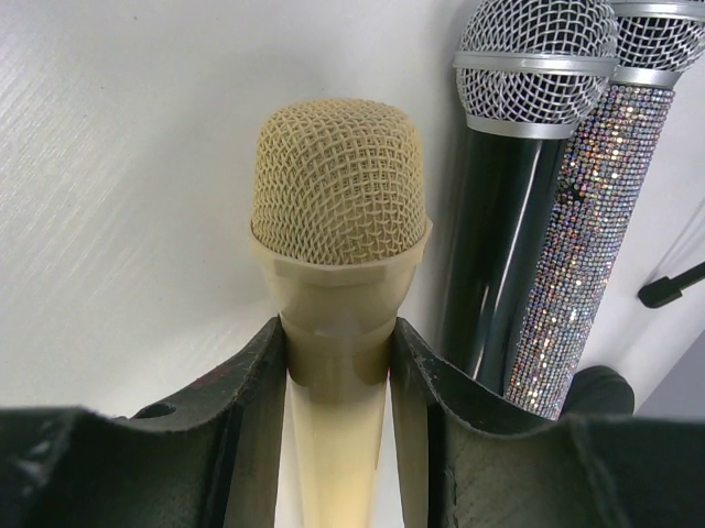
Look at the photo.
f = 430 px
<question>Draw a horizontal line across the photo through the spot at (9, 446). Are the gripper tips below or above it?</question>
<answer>above</answer>
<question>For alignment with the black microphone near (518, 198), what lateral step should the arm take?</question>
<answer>right 6.2 cm</answer>
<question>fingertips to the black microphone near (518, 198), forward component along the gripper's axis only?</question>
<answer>about 3.5 cm</answer>
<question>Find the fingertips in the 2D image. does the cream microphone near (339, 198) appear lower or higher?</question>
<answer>higher</answer>
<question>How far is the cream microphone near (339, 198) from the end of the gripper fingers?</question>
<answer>about 6.0 cm</answer>
